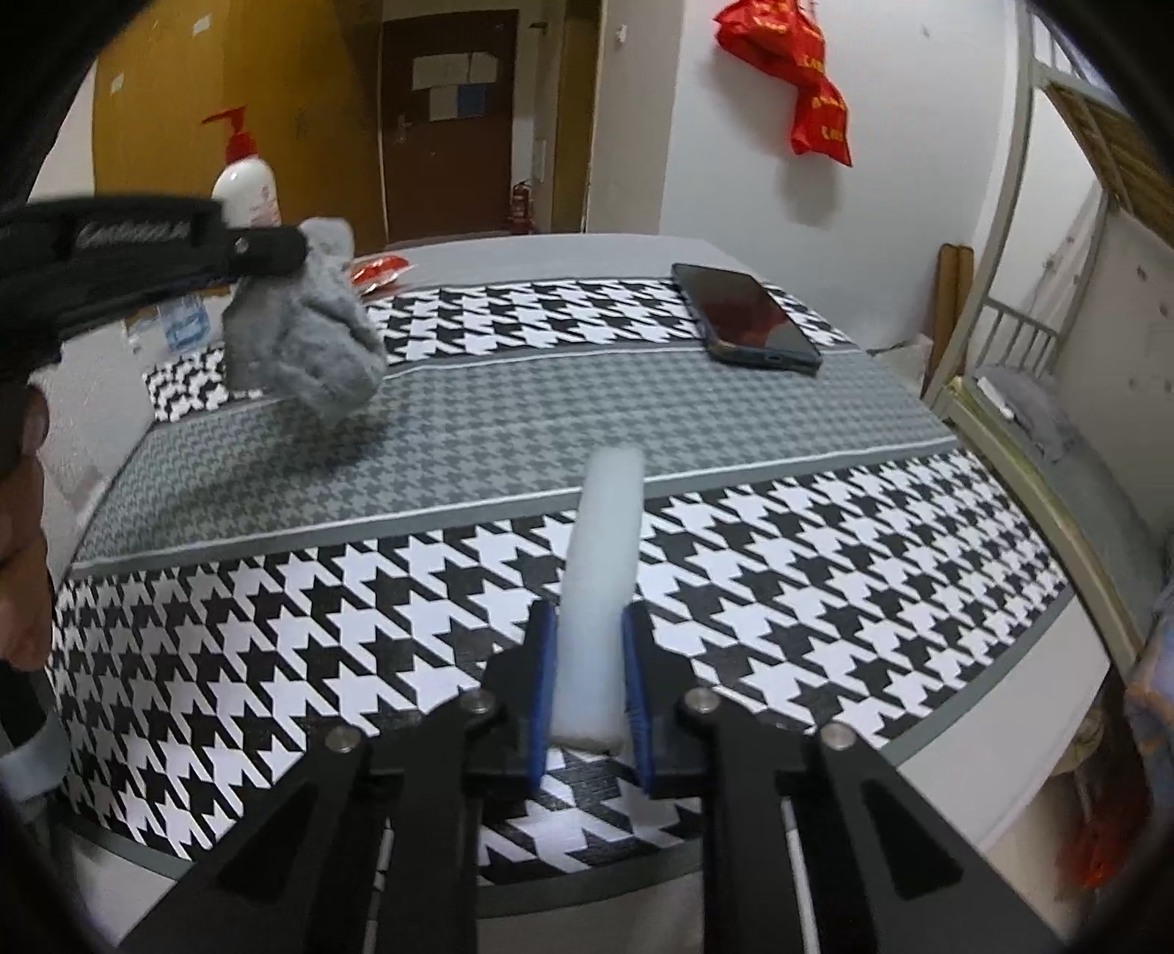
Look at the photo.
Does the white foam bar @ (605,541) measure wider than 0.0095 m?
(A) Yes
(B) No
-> (A)
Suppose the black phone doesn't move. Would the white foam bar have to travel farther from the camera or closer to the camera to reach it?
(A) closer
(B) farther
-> (B)
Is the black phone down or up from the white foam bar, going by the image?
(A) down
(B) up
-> (B)
